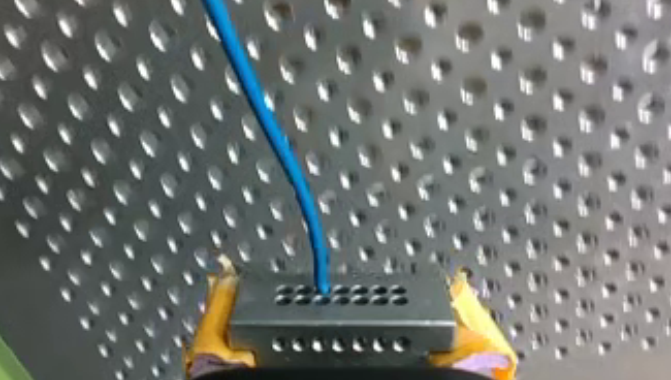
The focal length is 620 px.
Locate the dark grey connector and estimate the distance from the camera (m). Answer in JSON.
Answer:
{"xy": [343, 310], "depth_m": 0.115}

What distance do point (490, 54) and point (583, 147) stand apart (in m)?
0.053

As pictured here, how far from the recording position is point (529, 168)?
0.792 ft

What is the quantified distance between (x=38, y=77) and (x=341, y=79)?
10.8 cm

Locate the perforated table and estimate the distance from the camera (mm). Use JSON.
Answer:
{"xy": [570, 157], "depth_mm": 236}

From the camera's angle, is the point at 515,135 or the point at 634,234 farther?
the point at 634,234

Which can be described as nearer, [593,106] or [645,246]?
[593,106]

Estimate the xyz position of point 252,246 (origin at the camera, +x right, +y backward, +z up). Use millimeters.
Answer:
(-36, -267, -25)

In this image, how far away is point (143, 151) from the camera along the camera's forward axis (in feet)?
0.788

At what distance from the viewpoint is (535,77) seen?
0.719ft

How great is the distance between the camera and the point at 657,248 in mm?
264

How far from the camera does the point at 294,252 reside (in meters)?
0.269

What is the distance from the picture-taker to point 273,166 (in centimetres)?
24.3

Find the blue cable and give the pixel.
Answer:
(267, 129)

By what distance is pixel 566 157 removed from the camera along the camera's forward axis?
0.775 feet

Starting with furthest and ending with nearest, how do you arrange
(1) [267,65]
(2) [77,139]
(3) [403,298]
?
(2) [77,139] → (1) [267,65] → (3) [403,298]

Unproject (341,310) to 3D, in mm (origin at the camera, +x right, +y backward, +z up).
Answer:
(1, -115, -23)

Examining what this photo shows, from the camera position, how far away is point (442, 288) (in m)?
0.121

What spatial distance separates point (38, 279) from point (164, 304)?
5.7 cm

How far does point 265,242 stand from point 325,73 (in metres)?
0.083
